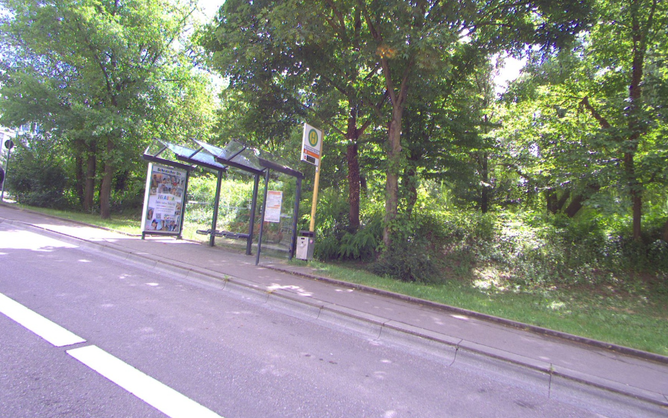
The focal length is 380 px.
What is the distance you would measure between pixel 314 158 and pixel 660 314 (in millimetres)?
8513

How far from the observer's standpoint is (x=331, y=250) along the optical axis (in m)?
12.1

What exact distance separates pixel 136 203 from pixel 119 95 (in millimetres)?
7907

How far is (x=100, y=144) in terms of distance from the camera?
1701cm

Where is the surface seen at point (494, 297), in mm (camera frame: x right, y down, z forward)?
(3896, 2073, 9193)

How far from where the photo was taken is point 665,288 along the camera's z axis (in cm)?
941

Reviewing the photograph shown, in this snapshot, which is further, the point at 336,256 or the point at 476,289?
the point at 336,256

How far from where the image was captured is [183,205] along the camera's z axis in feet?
40.0

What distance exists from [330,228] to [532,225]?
7.74 m

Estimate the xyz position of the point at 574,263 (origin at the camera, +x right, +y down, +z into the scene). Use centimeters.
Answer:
(693, 153, 1097)

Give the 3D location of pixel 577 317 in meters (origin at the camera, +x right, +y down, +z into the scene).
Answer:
(4.59, 1.96, 7.15)

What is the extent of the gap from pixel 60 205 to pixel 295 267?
16.0m

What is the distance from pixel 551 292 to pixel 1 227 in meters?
15.3

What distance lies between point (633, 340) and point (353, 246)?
7250 millimetres

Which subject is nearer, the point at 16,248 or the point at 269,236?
the point at 16,248

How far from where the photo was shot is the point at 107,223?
1445 centimetres

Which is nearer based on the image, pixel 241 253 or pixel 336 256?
pixel 241 253

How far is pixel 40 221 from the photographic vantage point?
12.3 metres

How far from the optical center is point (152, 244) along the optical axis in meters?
10.1

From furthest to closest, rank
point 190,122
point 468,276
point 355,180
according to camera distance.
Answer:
1. point 190,122
2. point 355,180
3. point 468,276

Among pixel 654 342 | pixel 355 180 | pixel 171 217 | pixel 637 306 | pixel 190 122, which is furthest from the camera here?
pixel 190 122

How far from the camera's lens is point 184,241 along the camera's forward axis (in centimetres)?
1212

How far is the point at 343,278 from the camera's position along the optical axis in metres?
8.10
